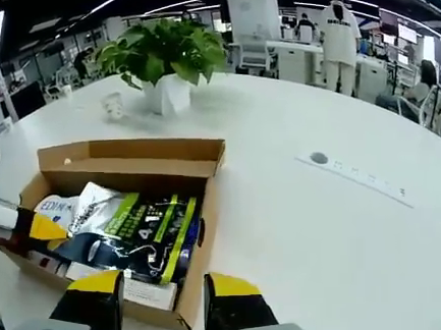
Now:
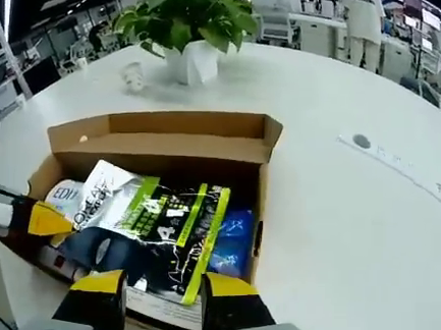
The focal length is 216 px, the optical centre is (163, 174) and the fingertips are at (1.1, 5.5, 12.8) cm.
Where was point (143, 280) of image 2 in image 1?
[128, 270]
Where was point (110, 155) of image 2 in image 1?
[90, 173]
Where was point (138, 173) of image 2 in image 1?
[119, 190]
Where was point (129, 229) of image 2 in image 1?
[115, 233]
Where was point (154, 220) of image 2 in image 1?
[135, 225]
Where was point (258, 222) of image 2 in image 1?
[200, 221]
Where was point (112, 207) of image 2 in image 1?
[100, 216]
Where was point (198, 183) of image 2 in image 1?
[170, 195]
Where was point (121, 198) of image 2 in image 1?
[107, 209]
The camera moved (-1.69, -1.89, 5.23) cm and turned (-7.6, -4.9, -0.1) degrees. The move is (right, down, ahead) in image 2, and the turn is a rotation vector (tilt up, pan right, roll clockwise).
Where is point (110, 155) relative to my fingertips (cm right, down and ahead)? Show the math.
Match in image 1: (90, 173)
Lens distortion: too large to triangulate
Depth ≈ 24.9 cm
Right of the camera ≈ -6.3 cm
Down from the camera ≈ -2.3 cm
From the fingertips = (right, down, depth) - fingertips = (-6.3, -2.3, 24.9) - (1.1, 5.5, 12.8) = (-7.4, -7.8, 12.1) cm
Between the fingers? no
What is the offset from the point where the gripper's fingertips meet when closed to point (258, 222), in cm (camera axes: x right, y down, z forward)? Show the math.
Match in image 1: (200, 221)
Lens distortion: too large to triangulate
Depth ≈ 14.5 cm
Right of the camera ≈ 6.9 cm
Down from the camera ≈ 3.5 cm
From the fingertips = (right, down, depth) - fingertips = (6.9, 3.5, 14.5) - (1.1, 5.5, 12.8) = (5.8, -2.0, 1.7) cm
Between the fingers? no
